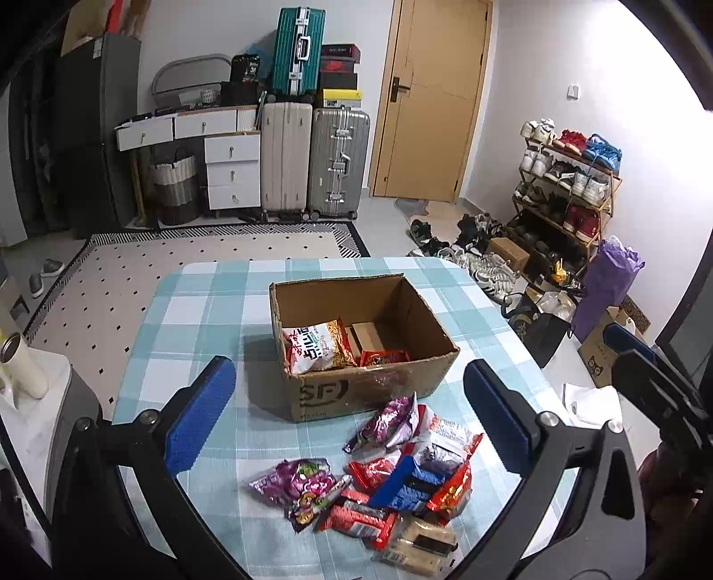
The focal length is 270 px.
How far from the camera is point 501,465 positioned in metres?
0.32

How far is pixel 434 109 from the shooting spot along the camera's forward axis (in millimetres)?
2348

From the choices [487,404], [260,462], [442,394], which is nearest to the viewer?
[487,404]

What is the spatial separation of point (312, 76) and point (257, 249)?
132.1 cm

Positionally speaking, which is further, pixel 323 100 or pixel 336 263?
pixel 323 100

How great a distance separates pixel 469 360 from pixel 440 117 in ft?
9.11

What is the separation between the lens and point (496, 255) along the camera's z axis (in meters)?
1.82

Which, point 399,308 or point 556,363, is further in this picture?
point 556,363

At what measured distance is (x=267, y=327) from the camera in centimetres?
51.0

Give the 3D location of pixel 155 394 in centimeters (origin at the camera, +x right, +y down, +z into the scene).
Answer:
(-31.9, 18.6, 34.1)

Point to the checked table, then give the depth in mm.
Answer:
(210, 312), 514 mm

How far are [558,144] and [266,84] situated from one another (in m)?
2.18

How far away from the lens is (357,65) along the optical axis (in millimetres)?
1964

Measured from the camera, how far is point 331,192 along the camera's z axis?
207.8 cm

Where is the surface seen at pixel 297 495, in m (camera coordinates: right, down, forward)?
(-0.059, 0.240, 0.236)

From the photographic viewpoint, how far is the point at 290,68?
4.885ft

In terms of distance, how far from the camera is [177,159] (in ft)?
5.70

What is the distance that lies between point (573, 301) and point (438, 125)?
2.24 m
